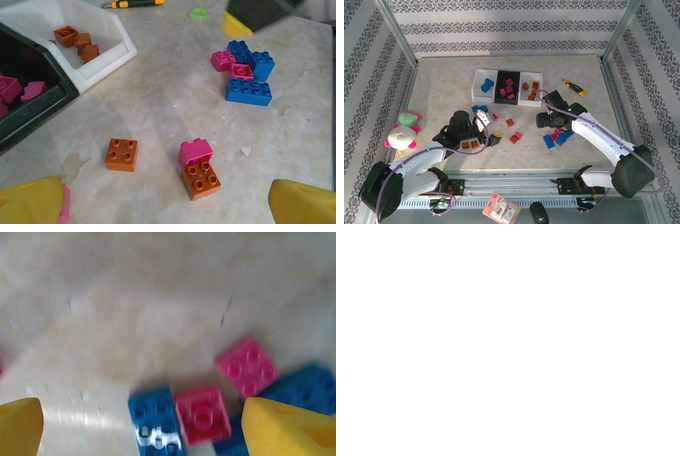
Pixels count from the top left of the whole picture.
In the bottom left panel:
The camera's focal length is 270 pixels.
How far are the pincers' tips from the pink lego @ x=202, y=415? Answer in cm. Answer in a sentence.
The separation between the fingertips and the pink lego @ x=202, y=415 measures 10.7 centimeters.
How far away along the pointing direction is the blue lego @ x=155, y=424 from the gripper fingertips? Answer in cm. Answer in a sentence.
In the gripper's forward direction, the gap from the tips to the blue lego @ x=155, y=424 measures 6.4 centimeters.
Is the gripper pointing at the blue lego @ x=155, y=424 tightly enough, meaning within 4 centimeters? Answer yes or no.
no
